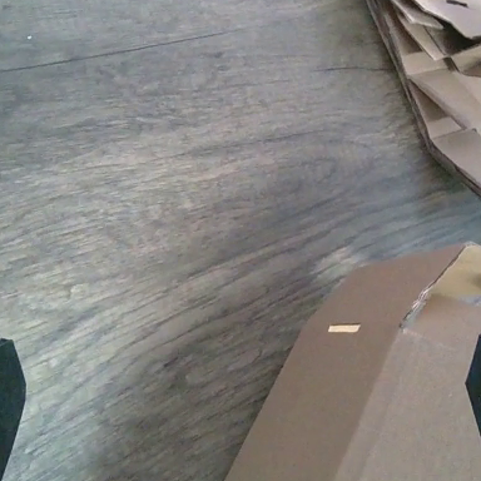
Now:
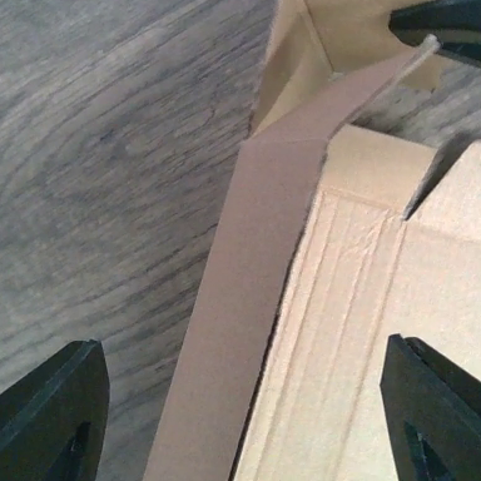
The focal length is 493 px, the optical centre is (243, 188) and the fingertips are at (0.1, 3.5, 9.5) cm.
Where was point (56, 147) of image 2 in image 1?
[121, 369]
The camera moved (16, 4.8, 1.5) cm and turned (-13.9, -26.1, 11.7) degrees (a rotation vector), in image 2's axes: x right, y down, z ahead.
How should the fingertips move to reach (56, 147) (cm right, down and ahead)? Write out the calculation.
Same point in image 1: (121, 369)
Lens distortion: small
Without the rotation = (121, 369) rotated by (13.9, 26.1, -11.7) degrees = (375, 239)
Disparity in x = 375 - 56 = 319 px
Pixels from centre = 375 - 243 = 132 px
Depth = (focal length * move right - pixels from centre * move ahead) / disparity = (493 * 16 - 132 * 1.5) / 319 = (7888 - 198) / 319 = 7690 / 319 = 24.1 cm
Right of the camera = (x - centre x) * depth / focal length = (56 - 243) * 24.1 / 493 = -9.1 cm
Down from the camera = (y - centre y) * depth / focal length = (147 - 188) * 24.1 / 493 = -2.0 cm
Offset = (right, down, depth) - fingertips = (-9.1, -2.0, 24.1) - (0.1, 3.5, 9.5) = (-9.2, -5.5, 14.6) cm
If I closed now, would that point be between the fingertips? no
